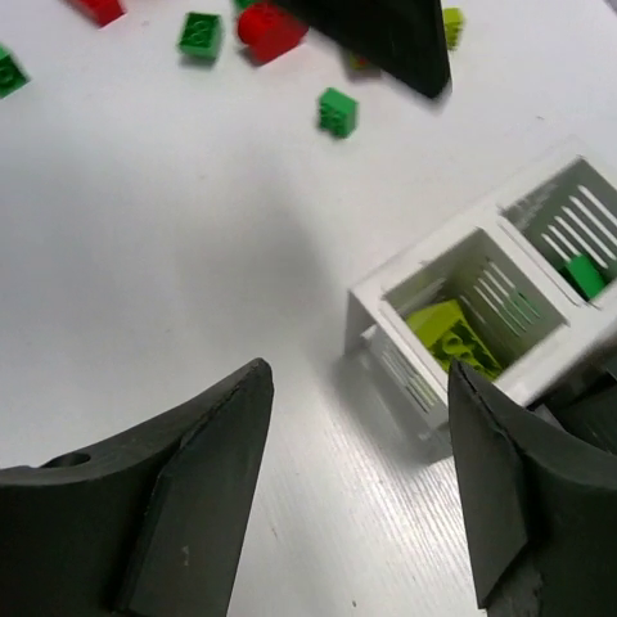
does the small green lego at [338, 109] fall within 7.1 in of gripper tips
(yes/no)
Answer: No
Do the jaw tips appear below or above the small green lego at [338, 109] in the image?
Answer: Below
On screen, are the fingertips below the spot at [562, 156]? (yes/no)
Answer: Yes
